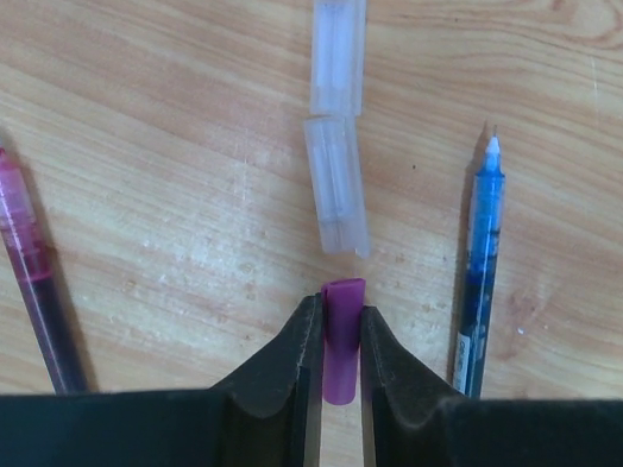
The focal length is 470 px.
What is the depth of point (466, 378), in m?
0.15
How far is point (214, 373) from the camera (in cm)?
15.9
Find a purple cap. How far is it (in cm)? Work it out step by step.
Location: (341, 296)
Opposite edges: (332, 403), (344, 281)
Apparent size = sqrt((344 - 332)^2 + (403 - 281)^2) = 123 px
Actual size ≈ 4.0 cm
Depth = focal length * actual size / apparent size = 470 * 4.0 / 123 = 15.3 cm
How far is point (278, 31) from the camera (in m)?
0.13
